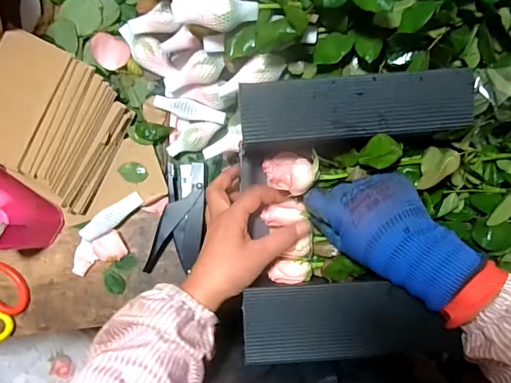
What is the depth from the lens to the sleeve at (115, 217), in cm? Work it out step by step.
Edges: (81, 238), (140, 196)
Physical size across the view ≈ 9.2 cm
Size in the image = √((140 - 81)² + (238 - 196)²) = 72 px
Focal length ≈ 430 px
Distance = focal length · physical size / size in the image = 430 · 9.2 / 72 = 54.9 cm
